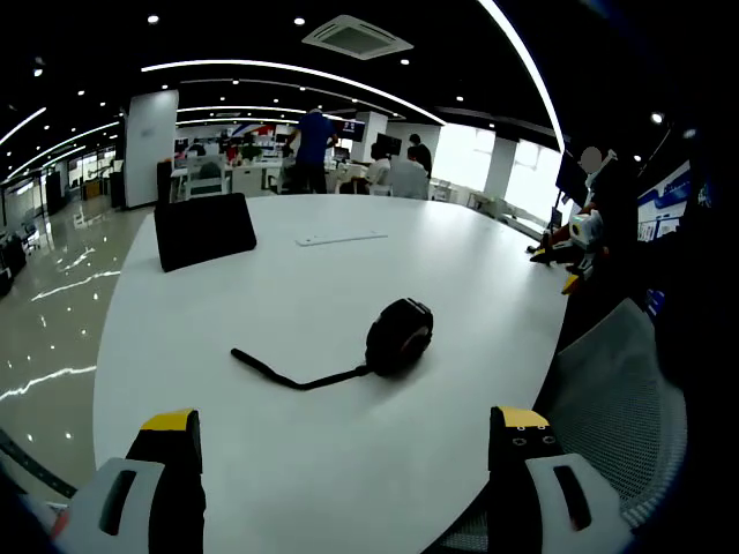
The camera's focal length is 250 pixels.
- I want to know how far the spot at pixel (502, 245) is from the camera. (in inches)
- 40.2 inches
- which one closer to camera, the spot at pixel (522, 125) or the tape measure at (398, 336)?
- the tape measure at (398, 336)
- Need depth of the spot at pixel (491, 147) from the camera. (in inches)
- 173.2 inches
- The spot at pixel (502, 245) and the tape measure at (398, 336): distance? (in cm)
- 104.3 centimeters
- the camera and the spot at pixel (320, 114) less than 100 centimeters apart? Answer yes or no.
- no
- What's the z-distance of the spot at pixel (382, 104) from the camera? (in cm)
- 485.9 centimeters
